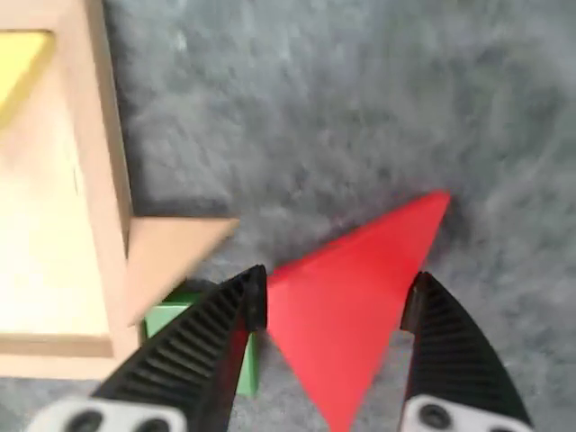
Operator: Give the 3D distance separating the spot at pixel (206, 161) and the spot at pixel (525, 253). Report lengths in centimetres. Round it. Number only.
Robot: 10
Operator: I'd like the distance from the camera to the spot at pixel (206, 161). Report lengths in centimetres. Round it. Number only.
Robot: 13
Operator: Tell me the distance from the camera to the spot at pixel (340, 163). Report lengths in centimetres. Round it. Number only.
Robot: 12
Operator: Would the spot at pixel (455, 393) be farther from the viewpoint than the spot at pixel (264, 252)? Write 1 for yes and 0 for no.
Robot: 0
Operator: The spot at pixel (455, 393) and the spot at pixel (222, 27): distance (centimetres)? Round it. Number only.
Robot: 11
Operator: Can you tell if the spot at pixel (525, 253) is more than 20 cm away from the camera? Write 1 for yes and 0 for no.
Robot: 0
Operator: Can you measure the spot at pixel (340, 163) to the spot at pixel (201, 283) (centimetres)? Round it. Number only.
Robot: 6
